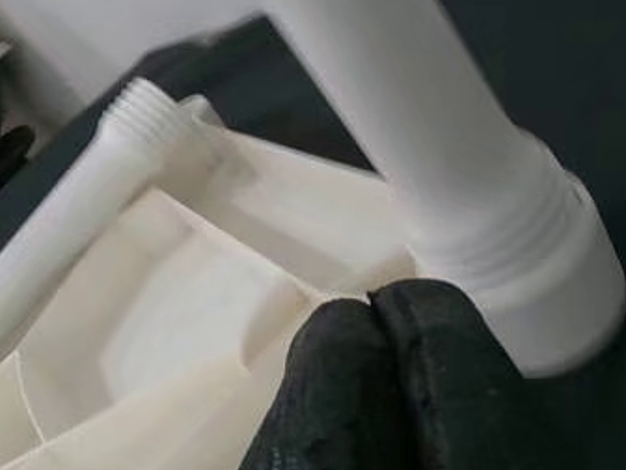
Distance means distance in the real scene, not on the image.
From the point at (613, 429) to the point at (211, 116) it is twelve inches.
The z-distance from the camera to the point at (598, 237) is eight inches.
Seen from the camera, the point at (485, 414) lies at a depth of three inches.
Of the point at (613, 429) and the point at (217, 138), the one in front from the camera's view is the point at (613, 429).
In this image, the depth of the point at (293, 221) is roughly fourteen inches.
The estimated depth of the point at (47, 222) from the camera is sixteen inches.
